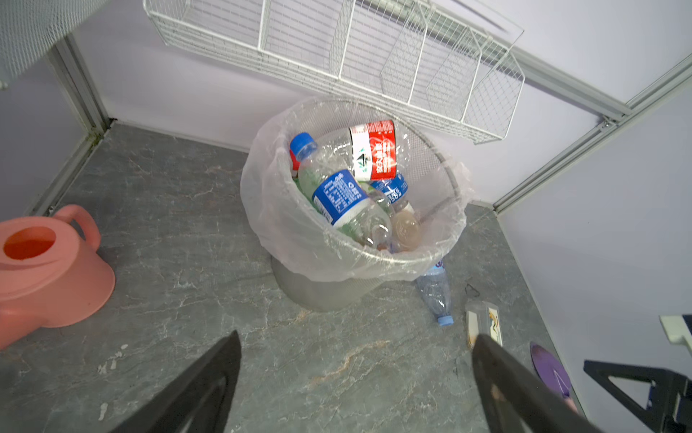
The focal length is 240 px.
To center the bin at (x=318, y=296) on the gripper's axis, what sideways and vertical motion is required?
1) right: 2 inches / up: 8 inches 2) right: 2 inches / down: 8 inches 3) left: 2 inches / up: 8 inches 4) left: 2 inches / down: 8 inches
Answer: 4)
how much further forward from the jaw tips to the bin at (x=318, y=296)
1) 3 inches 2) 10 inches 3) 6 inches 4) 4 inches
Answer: 2)
